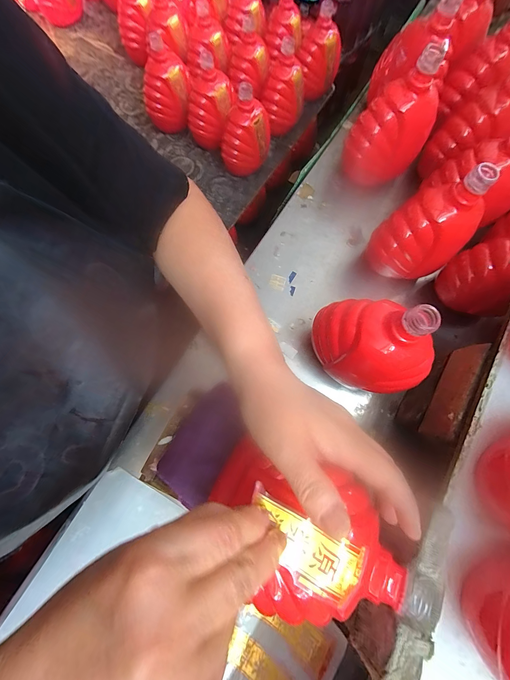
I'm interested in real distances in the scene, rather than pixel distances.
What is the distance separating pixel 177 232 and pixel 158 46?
0.56 meters

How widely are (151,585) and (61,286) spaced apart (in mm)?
187

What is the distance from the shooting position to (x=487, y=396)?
0.26 metres

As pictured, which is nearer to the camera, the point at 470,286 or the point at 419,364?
the point at 419,364

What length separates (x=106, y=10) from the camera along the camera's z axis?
75.0 cm

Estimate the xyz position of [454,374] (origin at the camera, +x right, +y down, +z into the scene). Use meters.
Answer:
(0.220, 0.038, 0.309)

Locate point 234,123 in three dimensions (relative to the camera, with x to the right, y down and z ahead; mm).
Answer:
(-41, -440, 552)

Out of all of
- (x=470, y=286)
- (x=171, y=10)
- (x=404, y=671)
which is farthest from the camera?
(x=171, y=10)

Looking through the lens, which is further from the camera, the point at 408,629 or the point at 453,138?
the point at 453,138

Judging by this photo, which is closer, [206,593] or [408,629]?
[206,593]

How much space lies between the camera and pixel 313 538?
7.70 inches

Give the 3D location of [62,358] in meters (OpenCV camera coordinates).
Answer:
(-0.139, 0.013, 0.203)

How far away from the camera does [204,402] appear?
323 mm

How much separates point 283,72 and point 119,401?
719mm

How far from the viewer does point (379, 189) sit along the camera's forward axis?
459 millimetres

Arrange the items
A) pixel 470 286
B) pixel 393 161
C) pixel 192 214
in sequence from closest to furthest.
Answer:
pixel 192 214
pixel 470 286
pixel 393 161

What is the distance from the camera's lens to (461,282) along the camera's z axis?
37.5 cm

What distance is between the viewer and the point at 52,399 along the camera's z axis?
0.20 metres

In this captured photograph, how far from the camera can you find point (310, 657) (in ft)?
0.94

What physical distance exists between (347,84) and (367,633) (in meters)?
1.67

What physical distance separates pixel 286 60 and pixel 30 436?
2.529ft

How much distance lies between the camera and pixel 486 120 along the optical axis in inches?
14.69

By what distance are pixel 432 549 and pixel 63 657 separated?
0.720 ft
